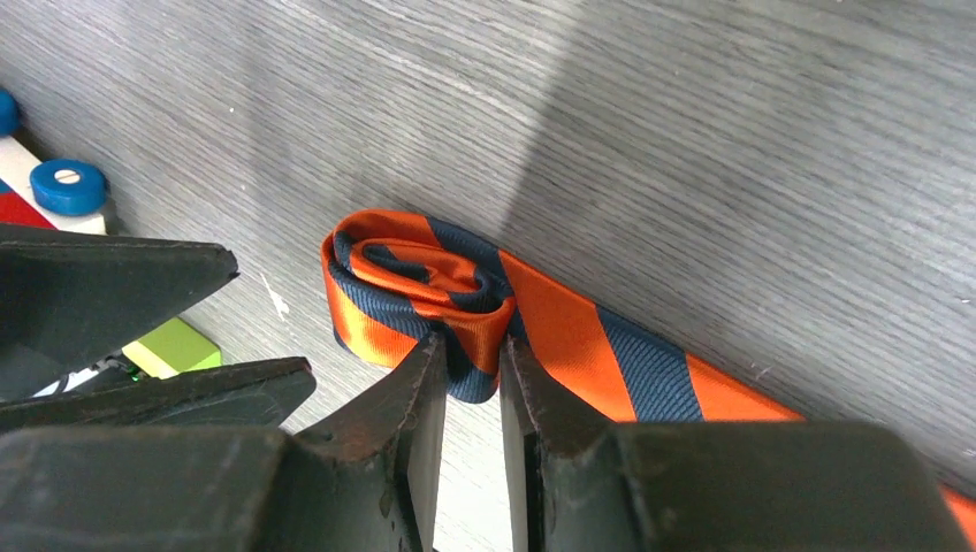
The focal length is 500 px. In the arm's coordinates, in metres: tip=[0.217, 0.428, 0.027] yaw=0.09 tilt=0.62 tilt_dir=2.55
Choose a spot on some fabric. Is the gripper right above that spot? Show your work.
Fabric: pixel (421, 278)
Going straight down, the gripper lands at: (471, 342)
Offset right in the image ≈ -0.011 m
Offset up in the image ≈ 0.022 m
Image right, in the arm's axes = (cos(yaw), sin(yaw)) = (cos(0.09), sin(0.09)) = (0.996, 0.090)
Image up, in the arm's axes = (-sin(yaw), cos(yaw)) = (-0.090, 0.996)
Move = offset right × image right + offset up × image up = -0.011 × (0.996, 0.090) + 0.022 × (-0.090, 0.996) = (-0.013, 0.021) m
Target = tip + move = (0.217, 0.428) + (-0.013, 0.021) = (0.204, 0.449) m
Length of the move = √((-0.013)² + 0.021²) = 0.025 m
Lined up (within 0.02 m)? 0.025 ≥ 0.02, so no
